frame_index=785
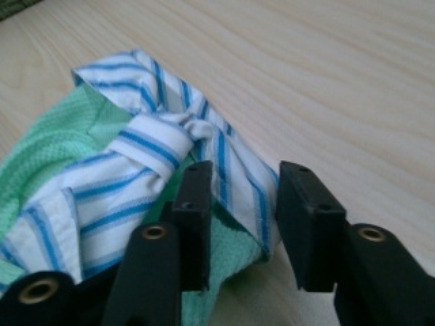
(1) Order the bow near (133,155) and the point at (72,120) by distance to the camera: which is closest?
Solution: the bow near (133,155)
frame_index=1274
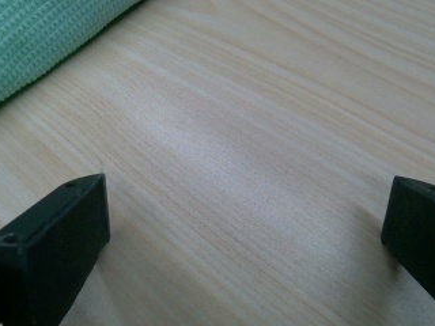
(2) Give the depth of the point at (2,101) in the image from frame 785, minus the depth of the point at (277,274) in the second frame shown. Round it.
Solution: 10 cm
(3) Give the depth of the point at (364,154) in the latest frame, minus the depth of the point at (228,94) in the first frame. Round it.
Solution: -6 cm
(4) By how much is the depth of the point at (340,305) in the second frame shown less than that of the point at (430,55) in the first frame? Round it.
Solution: 8 cm
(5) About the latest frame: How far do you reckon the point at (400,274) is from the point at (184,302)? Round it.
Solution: 7 cm
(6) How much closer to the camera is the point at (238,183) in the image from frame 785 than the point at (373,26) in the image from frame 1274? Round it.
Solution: 4 cm
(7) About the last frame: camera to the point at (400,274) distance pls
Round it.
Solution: 9 cm
